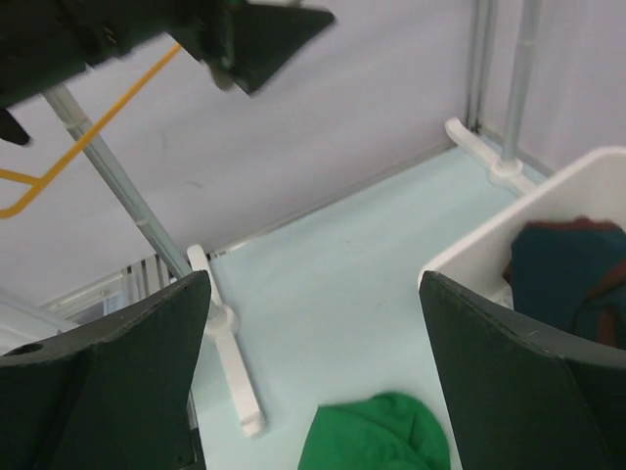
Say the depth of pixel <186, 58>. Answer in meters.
0.564 m

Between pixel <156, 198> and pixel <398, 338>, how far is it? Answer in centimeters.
48.2 cm

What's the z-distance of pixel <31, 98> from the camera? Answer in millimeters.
179 mm

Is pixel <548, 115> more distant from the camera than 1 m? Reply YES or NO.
NO

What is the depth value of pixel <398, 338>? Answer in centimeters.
55.2 cm

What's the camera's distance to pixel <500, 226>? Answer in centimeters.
44.7 cm

